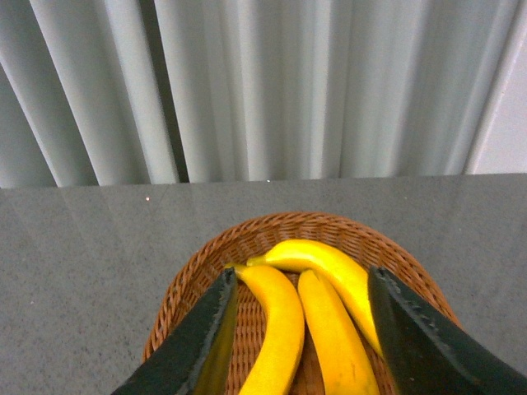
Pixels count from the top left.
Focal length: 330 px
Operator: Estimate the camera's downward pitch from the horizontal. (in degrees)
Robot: 32 degrees
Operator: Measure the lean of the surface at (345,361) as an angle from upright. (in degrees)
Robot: 82 degrees
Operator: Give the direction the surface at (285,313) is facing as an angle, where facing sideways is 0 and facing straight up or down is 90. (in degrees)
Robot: 85 degrees
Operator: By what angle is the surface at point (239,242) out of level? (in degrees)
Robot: 79 degrees
